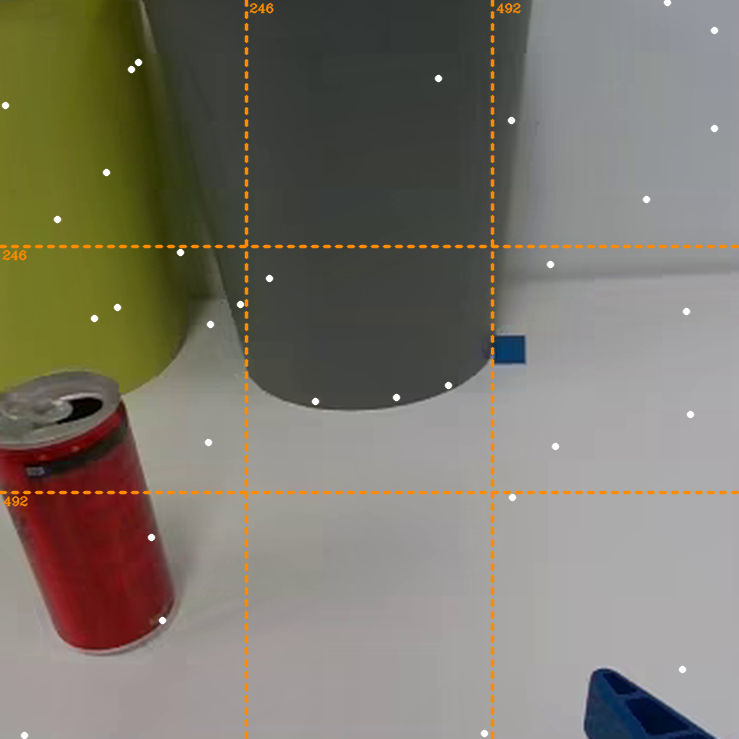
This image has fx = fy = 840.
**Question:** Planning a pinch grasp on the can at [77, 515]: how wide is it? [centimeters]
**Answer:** 4.9 cm

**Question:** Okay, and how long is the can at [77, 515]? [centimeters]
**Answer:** 11.0 cm

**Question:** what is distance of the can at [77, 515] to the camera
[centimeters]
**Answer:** 29.5 cm

